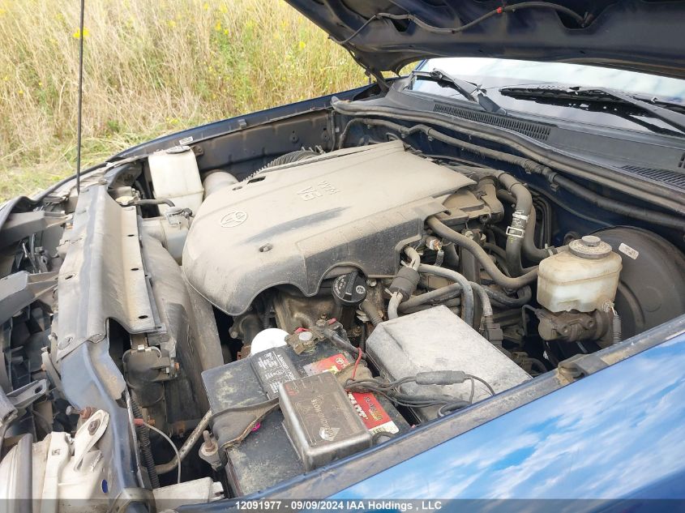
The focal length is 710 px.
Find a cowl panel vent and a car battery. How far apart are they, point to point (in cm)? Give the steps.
Cowl panel vent: at (496, 121), depth ≈ 155.4 cm
Car battery: at (271, 431), depth ≈ 95.6 cm
Difference in the image plane ≈ 68.3 cm
Depth difference = 155.4 − 95.6 = 59.8 cm
Straight-line distance = √(difference in the image plane² + depth difference²) = √(68.3² + 59.8²) = 90.8 cm
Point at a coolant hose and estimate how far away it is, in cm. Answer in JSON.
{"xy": [481, 256], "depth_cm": 129.4}
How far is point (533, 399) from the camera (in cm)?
86.0
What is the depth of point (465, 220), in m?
1.38
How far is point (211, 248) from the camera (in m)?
1.30
